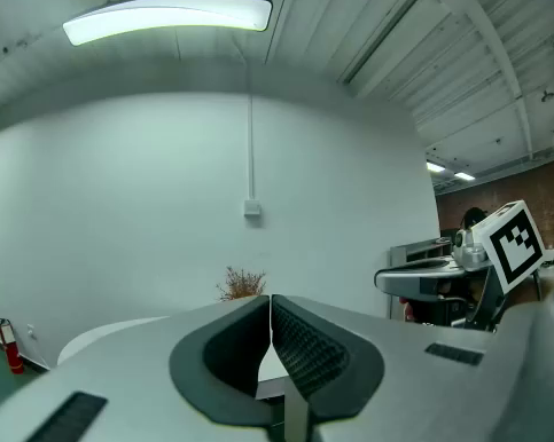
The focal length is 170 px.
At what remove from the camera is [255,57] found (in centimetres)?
111.3

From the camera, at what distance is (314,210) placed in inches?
43.90

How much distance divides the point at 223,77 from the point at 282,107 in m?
0.54

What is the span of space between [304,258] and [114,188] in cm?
125.6

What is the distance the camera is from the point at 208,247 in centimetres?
92.7

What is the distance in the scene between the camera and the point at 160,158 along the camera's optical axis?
0.90m

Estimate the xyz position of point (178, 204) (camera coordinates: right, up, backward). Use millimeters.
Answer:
(-562, 90, -906)

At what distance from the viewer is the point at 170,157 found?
3.004 feet

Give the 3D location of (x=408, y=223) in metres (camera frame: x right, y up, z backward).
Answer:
(1.172, -0.040, -1.352)

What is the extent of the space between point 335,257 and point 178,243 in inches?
38.08

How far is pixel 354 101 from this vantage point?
1371 millimetres

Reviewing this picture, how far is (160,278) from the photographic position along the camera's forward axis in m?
0.84

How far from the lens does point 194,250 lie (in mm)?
906

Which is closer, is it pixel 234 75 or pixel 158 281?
pixel 158 281

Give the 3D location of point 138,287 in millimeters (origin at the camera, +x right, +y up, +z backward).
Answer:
(-777, -393, -796)

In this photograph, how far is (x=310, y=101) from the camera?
4.020ft

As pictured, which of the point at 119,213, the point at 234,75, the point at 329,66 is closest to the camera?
the point at 119,213

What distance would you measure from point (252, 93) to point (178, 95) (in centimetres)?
55.2

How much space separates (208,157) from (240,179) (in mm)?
244

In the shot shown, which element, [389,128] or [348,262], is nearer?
[348,262]

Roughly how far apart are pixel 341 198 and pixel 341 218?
0.14 m

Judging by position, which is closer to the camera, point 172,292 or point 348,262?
point 172,292

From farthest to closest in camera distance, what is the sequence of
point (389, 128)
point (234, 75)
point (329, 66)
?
point (389, 128) → point (329, 66) → point (234, 75)
